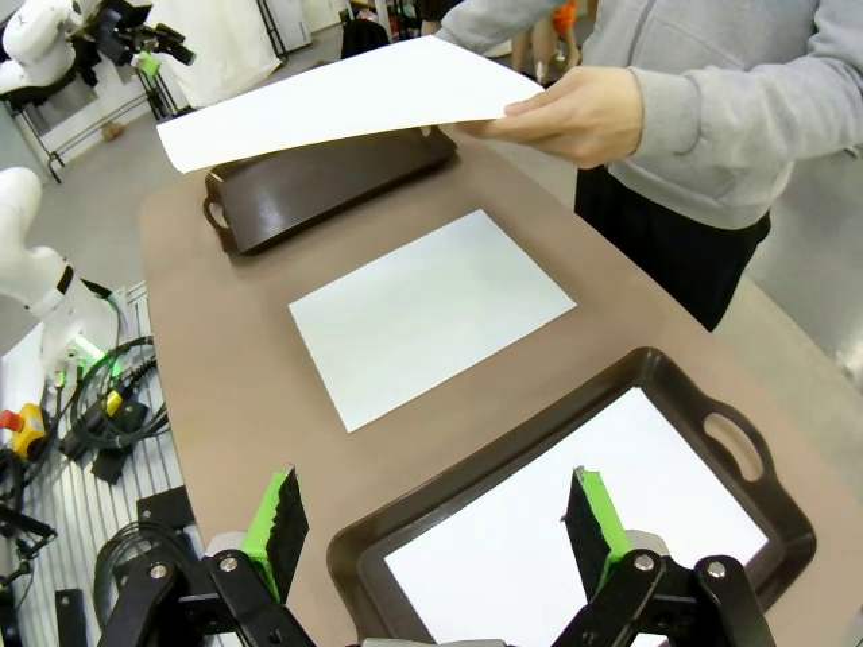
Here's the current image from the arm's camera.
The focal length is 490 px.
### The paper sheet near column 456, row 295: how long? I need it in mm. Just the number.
293

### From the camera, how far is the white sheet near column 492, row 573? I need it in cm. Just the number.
39.2

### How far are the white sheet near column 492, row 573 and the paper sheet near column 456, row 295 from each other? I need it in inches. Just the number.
12.6

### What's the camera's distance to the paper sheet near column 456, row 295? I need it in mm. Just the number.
582

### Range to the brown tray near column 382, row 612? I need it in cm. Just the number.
38.4

